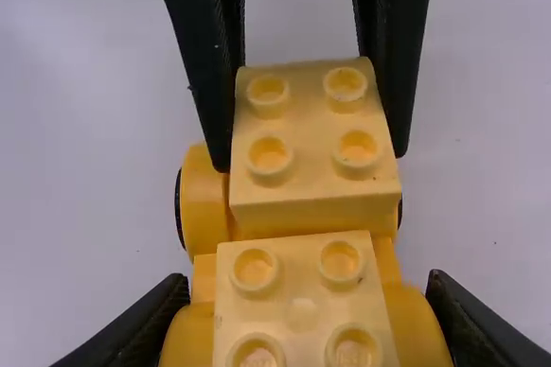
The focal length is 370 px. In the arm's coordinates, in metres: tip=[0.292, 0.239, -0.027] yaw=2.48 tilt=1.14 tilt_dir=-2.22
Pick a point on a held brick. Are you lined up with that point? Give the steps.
Held brick: at (314, 145)
Going straight down, the gripper lands at: (306, 294)
Gap right in the image ~ 0.002 m
Gap up in the image ~ 0.020 m
Image right, in the arm's axes = (cos(yaw), sin(yaw)) = (cos(2.48), sin(2.48)) = (-0.789, 0.614)
Image up, in the arm's axes = (-sin(yaw), cos(yaw)) = (-0.614, -0.789)
Move = gap right * image right + gap up * image up = 0.002 * (-0.789, 0.614) + 0.020 * (-0.614, -0.789) = (-0.014, -0.015) m
Target = tip + move = (0.292, 0.239) + (-0.014, -0.015) = (0.278, 0.224) m
Length of the move = sqrt((-0.014)**2 + (-0.015)**2) = 0.021 m
Lined up (within 0.02 m)? 0.021 >= 0.02, so no
